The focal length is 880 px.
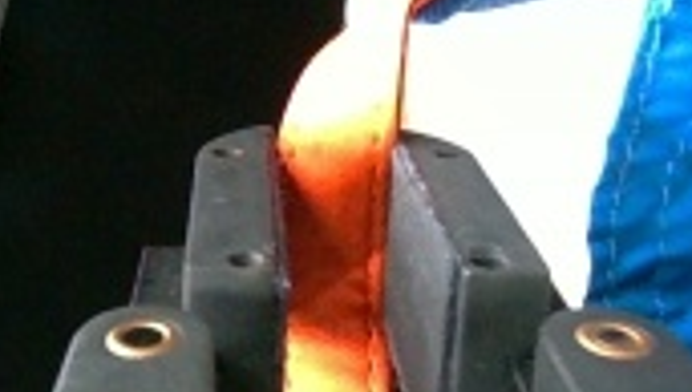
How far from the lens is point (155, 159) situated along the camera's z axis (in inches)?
53.58

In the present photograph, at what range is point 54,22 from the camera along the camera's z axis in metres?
1.283

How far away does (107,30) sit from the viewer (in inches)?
51.99

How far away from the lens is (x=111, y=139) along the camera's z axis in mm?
1326

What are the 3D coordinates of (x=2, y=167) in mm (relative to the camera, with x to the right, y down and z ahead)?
(-508, -41, 1252)

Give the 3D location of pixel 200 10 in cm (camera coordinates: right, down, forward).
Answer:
(-23.7, -30.1, 139.2)

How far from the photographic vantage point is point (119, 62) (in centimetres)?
133.0

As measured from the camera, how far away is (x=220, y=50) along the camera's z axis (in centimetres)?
141.0

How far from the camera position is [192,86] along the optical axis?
54.65 inches

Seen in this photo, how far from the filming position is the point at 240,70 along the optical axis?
1.426 meters

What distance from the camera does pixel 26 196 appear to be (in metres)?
1.269
